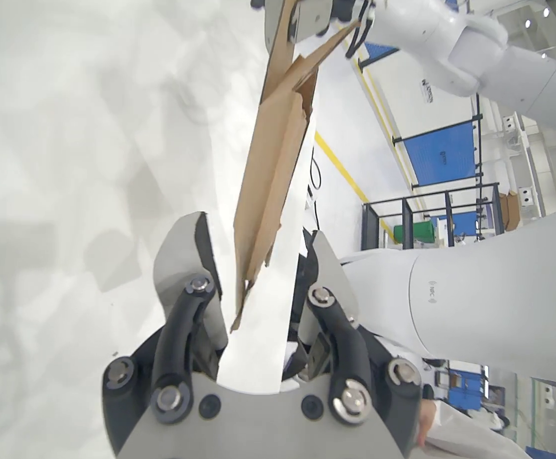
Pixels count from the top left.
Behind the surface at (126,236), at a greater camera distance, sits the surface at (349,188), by 208.0 cm.
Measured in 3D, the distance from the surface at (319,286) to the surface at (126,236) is 19.3 cm.
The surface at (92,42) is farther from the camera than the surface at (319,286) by 10.4 cm.
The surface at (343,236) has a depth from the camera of 209.0 cm.
